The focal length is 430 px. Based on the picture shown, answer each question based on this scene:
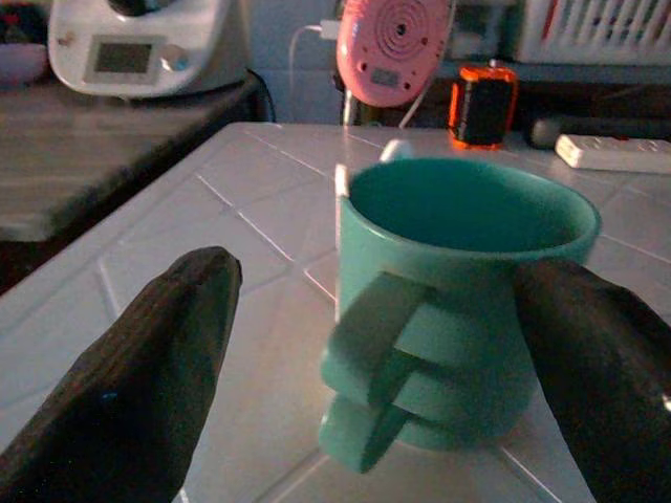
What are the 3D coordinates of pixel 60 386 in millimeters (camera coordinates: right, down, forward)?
(-38, 20, 59)

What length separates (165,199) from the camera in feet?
1.17

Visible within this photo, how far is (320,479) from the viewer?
0.15 metres

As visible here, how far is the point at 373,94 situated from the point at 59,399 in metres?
0.52

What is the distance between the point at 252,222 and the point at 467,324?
23.1cm

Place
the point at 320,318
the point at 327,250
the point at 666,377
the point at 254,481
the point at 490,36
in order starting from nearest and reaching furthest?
the point at 666,377 < the point at 254,481 < the point at 320,318 < the point at 327,250 < the point at 490,36

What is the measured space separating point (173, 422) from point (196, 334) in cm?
1.4

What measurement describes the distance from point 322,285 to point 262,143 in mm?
303

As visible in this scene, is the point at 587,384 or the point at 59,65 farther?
the point at 59,65

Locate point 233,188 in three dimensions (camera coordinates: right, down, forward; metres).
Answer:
(-0.091, -0.050, 0.382)

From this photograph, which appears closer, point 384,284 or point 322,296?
point 384,284

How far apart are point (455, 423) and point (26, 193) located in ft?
1.24

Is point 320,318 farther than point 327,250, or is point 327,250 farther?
point 327,250

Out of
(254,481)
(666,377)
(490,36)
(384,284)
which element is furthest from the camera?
(490,36)

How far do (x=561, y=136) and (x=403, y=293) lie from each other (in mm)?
450

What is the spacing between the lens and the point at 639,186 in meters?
0.40

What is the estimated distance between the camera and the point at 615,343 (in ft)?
0.21

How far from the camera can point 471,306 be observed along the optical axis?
0.12m

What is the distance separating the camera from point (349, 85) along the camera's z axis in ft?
1.70

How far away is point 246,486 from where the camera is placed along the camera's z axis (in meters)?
0.15

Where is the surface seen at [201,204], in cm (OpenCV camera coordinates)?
(-10.9, -3.2, 34.9)

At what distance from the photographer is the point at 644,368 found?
61 millimetres

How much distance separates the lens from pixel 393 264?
0.393 feet
